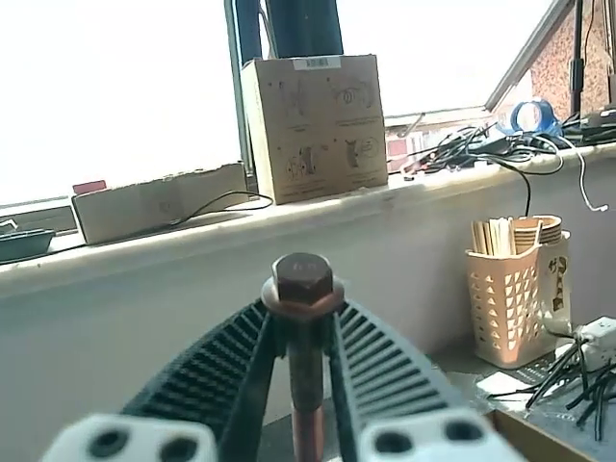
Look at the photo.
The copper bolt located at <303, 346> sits 114 mm from the camera.
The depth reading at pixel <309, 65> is 580 mm.
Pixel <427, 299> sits 672 mm from the camera.
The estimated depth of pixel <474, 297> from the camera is 623 mm.
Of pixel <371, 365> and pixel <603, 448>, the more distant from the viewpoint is pixel <603, 448>.
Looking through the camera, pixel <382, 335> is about 97 mm away.
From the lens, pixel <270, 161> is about 560 mm away.
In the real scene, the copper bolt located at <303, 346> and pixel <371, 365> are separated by 28 mm, point to point.
